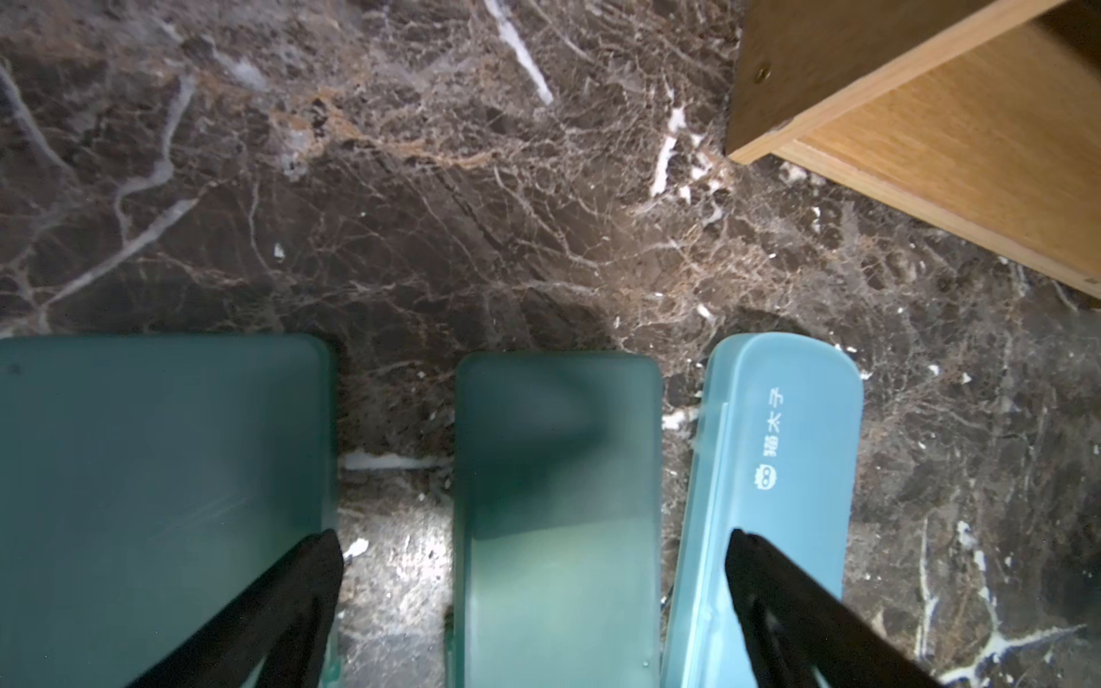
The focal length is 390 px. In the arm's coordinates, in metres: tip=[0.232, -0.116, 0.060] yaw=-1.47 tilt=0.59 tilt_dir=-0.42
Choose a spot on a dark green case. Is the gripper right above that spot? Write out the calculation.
Dark green case: pixel (554, 453)
Spot straight below the gripper: (518, 515)
Gap right in the picture ~ 0.012 m
Gap up in the picture ~ 0.017 m
Picture right, in the arm's axes = (cos(yaw), sin(yaw)) = (cos(-1.47), sin(-1.47)) = (0.101, -0.995)
Picture up, in the arm's axes = (-sin(yaw), cos(yaw)) = (0.995, 0.101)
Move = gap right * picture right + gap up * picture up = 0.012 * (0.101, -0.995) + 0.017 * (0.995, 0.101) = (0.018, -0.010) m
New position = tip + move = (0.232, -0.116) + (0.018, -0.010) = (0.250, -0.126) m
Distance to move = sqrt(0.018**2 + (-0.010)**2) = 0.021 m
Lined up (within 0.02 m)? 0.021 >= 0.02, so no
